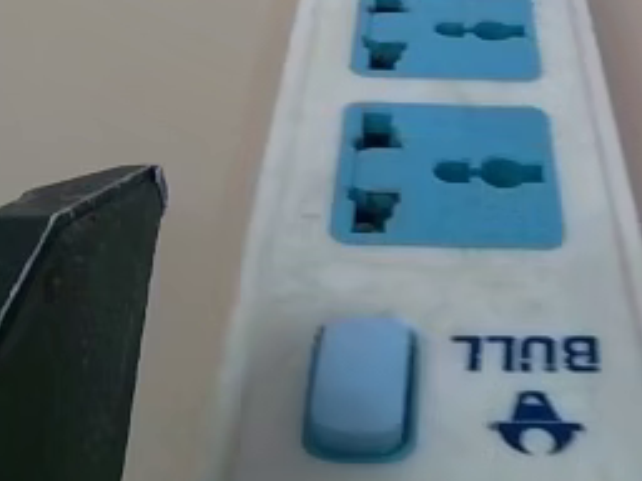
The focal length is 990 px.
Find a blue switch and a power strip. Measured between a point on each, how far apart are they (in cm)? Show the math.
Blue switch: at (364, 354), depth ≈ 12.8 cm
Power strip: at (455, 439), depth ≈ 12.1 cm
Difference across the image ≈ 1.4 cm
Depth difference = 12.8 − 12.1 = 0.7 cm
Total distance = √(difference across the image² + depth difference²) = √(1.4² + 0.7²) = 1.6 cm
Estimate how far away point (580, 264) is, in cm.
14.6
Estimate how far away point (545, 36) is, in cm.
20.0
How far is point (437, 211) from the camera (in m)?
0.155
